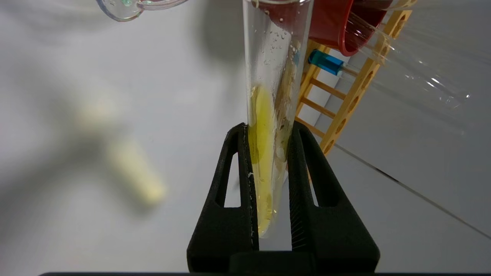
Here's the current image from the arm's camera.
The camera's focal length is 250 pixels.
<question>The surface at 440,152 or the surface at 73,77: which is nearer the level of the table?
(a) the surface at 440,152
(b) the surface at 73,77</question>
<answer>b</answer>
